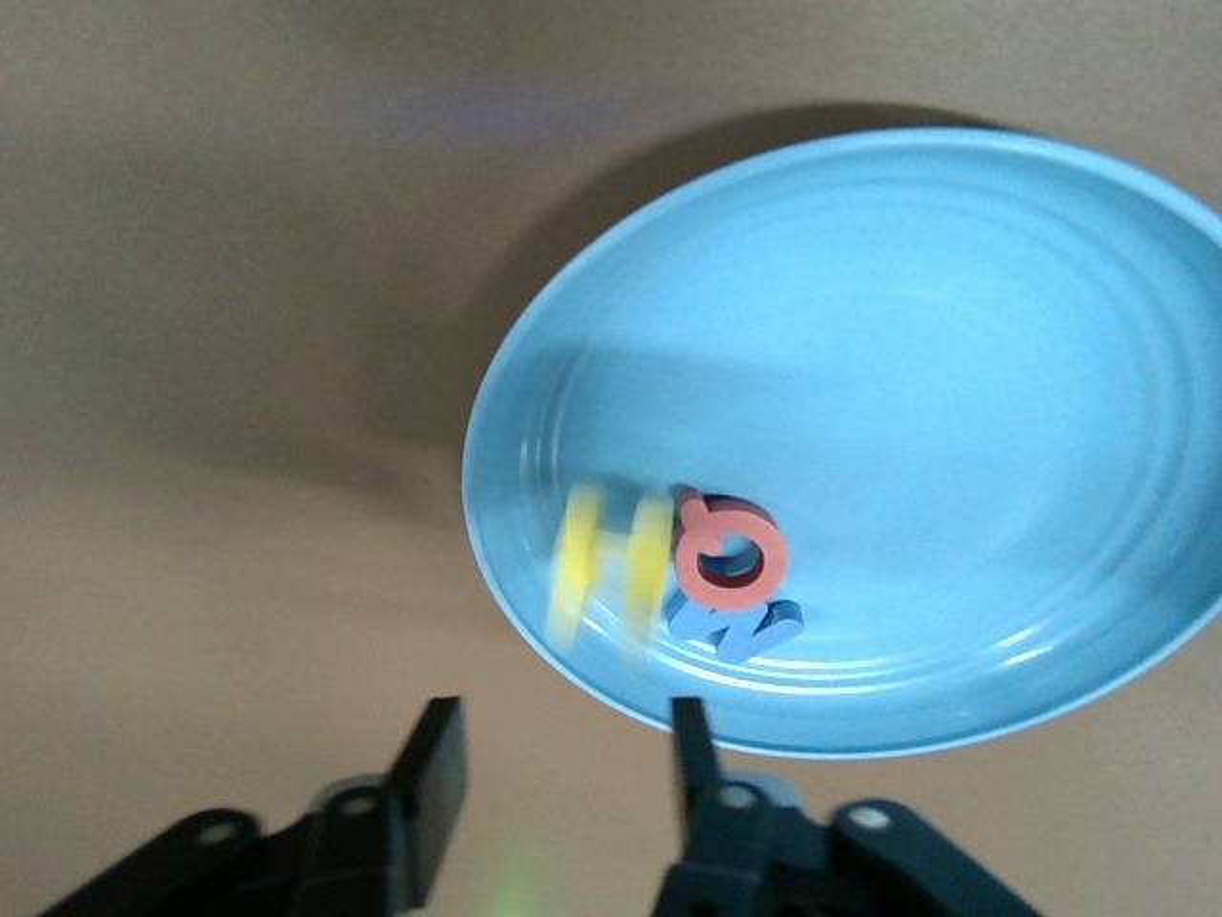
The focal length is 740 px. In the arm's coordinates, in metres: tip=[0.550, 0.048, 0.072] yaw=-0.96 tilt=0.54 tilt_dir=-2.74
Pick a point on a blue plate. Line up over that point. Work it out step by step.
Blue plate: pixel (936, 344)
Spot straight below the gripper: (601, 536)
Offset right in the image ~ 0.080 m
Offset up in the image ~ 0.064 m
Image right, in the arm's axes = (cos(yaw), sin(yaw)) = (cos(-0.96), sin(-0.96)) = (0.574, -0.819)
Image up, in the arm's axes = (-sin(yaw), cos(yaw)) = (0.819, 0.574)
Move = offset right * image right + offset up * image up = 0.080 * (0.574, -0.819) + 0.064 * (0.819, 0.574) = (0.098, -0.029) m
New position = tip + move = (0.550, 0.048) + (0.098, -0.029) = (0.648, 0.019) m
Length of the move = sqrt(0.098**2 + (-0.029)**2) = 0.102 m
Lined up before the move (within 0.02 m)? 0.102 >= 0.02, so no
